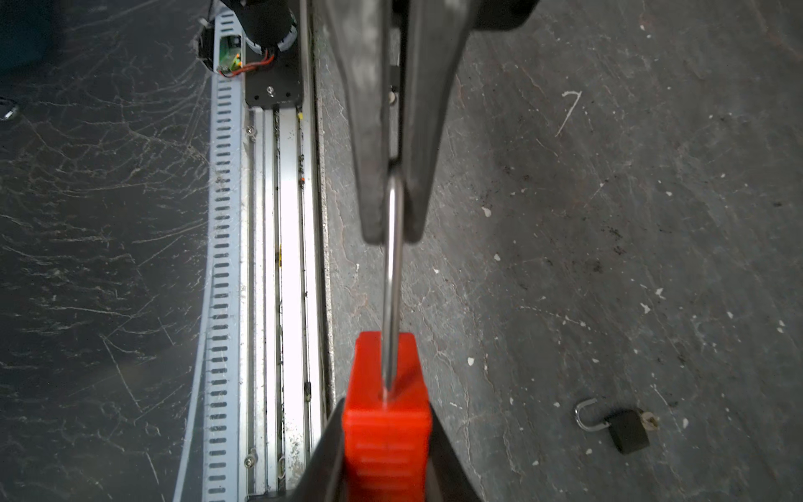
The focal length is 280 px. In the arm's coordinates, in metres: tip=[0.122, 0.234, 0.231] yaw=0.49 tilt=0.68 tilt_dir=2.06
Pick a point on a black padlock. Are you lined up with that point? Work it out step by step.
Black padlock: pixel (627, 430)
Going straight down, the gripper lands at: (380, 412)
Offset right in the picture ≈ 0.248 m
Offset up in the picture ≈ -0.079 m
Picture right, in the arm's axes = (cos(yaw), sin(yaw)) = (cos(0.49), sin(0.49)) = (0.882, 0.471)
Picture up, in the arm's axes = (-sin(yaw), cos(yaw)) = (-0.471, 0.882)
Move = offset right × picture right + offset up × picture up = 0.248 × (0.882, 0.471) + (-0.079) × (-0.471, 0.882) = (0.256, 0.047) m
New position = tip + move = (0.122, 0.234) + (0.256, 0.047) = (0.378, 0.281) m
Distance to move = √(0.256² + 0.047²) = 0.260 m
Lined up (within 0.02 m)? 0.260 ≥ 0.02, so no
